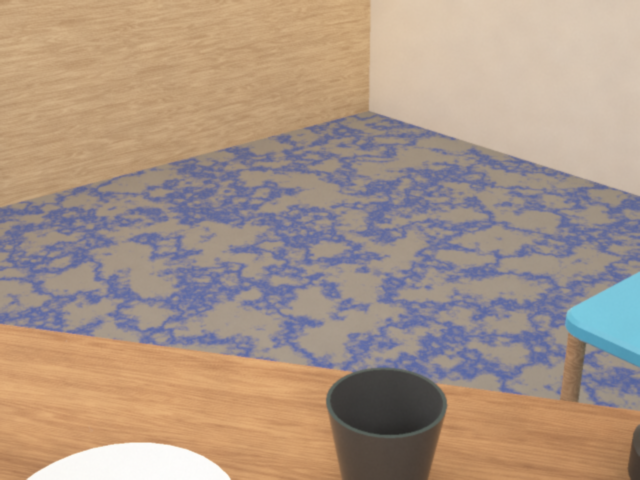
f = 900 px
The surface at <25, 205>: how much farther than the surface at <421, 366>? Measure in meters. No need to be exact. -> 0.9 m
Relative to the camera, is the cup @ <385, 414> nearer than the surface at <317, 33>? Answer yes or no. -> yes
Would you say the surface at <515, 34> sits under 1.8 m away from the camera? Answer yes or no. -> no
Find the depth of the surface at <466, 171>. Measure in meters. No need to be exact. -> 3.2 m
How far does the surface at <233, 44> lie from the point of view of this shot? Measure in meters. No need to be exact. -> 3.4 m
Guess how far the surface at <121, 196> is from the lens. Measure in meters. No need to be exact. -> 3.0 m
